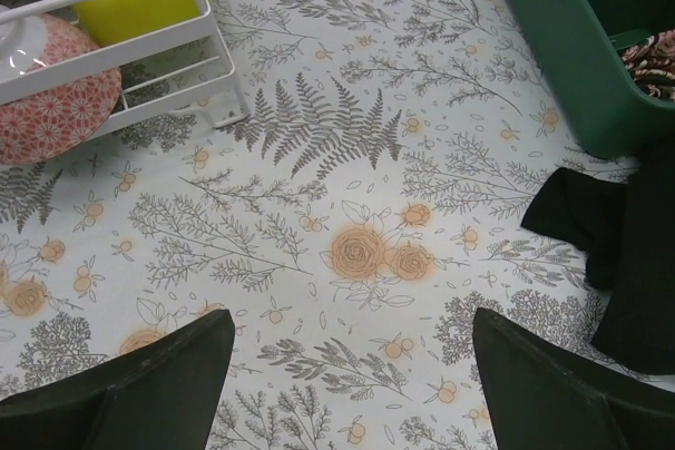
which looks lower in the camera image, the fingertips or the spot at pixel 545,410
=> The spot at pixel 545,410 is lower in the camera image.
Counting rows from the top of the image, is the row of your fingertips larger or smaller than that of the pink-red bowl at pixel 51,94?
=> The row number is larger for the fingertips.
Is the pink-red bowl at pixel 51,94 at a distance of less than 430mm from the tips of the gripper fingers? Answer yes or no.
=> yes
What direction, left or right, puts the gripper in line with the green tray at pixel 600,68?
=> Right.
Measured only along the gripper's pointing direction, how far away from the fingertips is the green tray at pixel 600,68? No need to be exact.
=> 21cm from the fingertips.
